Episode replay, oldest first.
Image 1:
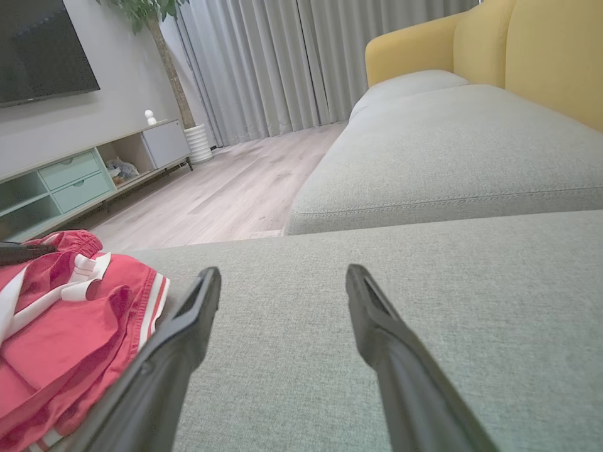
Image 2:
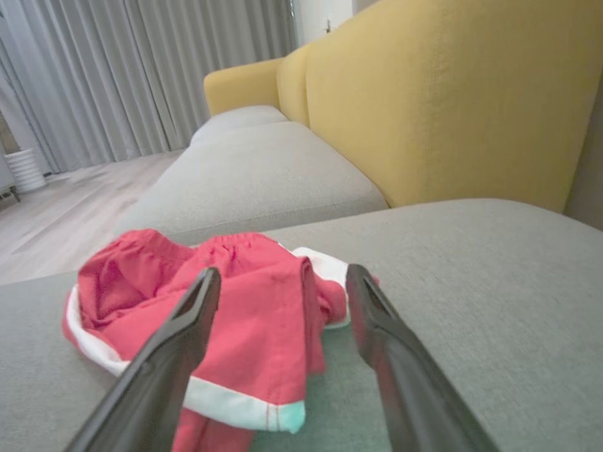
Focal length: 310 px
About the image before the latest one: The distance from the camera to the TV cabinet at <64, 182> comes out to 1.82 meters.
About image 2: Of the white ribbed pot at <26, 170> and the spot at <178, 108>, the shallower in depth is the white ribbed pot at <26, 170>.
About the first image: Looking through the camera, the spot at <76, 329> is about 0.23 meters away.
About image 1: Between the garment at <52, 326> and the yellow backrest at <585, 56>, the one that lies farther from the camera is the yellow backrest.
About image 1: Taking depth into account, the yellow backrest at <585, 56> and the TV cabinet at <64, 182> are 2.36 meters apart.
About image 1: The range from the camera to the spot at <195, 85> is 3.68 meters.
